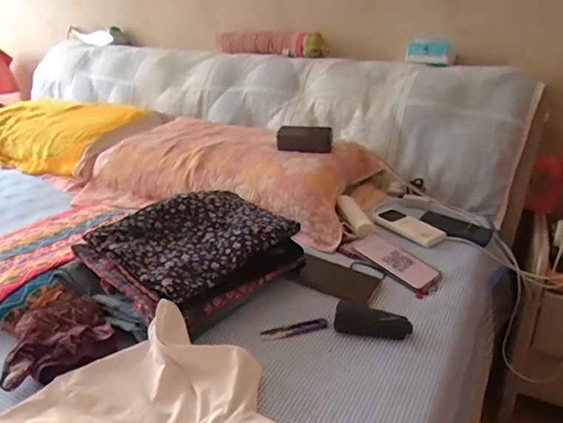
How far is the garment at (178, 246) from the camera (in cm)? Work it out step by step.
Edges: (85, 240), (299, 225)
Physical size ≈ 34.5 cm
Size in the image = √((299 - 85)² + (240 - 225)²) = 215 px
Focal length ≈ 450 px
Distance from the camera = focal length · physical size / size in the image = 450 · 34.5 / 215 = 72.2 cm
